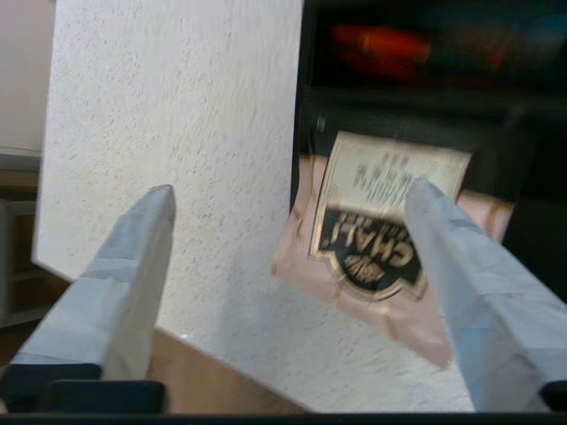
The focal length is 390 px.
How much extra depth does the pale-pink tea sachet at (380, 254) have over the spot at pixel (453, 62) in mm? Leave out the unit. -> 23
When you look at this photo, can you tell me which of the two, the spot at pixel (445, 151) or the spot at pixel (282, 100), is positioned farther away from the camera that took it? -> spot at pixel (282, 100)
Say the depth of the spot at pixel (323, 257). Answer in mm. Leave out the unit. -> 180
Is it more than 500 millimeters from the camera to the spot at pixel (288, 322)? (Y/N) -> N
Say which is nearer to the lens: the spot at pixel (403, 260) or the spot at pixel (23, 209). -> spot at pixel (403, 260)
